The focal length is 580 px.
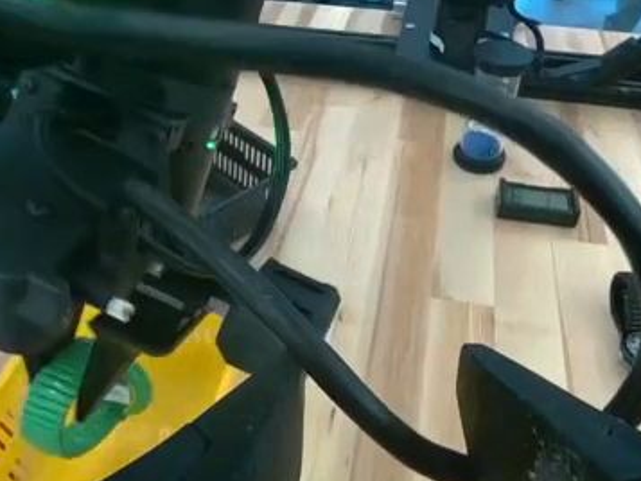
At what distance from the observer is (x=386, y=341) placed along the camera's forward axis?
14.69 inches

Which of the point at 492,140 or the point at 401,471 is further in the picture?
the point at 492,140

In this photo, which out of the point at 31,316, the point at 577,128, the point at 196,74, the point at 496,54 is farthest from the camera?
the point at 577,128

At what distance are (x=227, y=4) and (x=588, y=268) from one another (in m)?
0.344

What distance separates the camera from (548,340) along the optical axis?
14.68 inches

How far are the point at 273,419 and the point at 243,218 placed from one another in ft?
1.159

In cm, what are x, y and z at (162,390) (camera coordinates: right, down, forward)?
(-9.4, 9.0, 34.5)

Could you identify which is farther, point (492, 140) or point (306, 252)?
point (492, 140)

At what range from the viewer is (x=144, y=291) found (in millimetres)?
202

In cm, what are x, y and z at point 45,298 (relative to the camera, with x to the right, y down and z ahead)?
(-6.7, 1.4, 14.2)

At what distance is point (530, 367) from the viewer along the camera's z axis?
358 millimetres

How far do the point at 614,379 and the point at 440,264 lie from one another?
13.8 cm

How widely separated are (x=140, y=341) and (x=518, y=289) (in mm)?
283

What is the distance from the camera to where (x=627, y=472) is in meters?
0.059

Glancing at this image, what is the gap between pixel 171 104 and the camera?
178mm

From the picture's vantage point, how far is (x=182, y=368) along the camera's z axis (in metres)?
0.356

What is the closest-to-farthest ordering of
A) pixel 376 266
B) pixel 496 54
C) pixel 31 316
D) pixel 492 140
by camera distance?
pixel 31 316, pixel 376 266, pixel 496 54, pixel 492 140

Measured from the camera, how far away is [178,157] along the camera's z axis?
0.614ft

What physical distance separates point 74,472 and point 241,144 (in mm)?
262

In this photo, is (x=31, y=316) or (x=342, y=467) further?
(x=342, y=467)

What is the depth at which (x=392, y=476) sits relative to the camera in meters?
0.307

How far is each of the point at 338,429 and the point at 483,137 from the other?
0.298m

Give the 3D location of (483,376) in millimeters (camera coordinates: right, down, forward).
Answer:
(26, 21, 90)
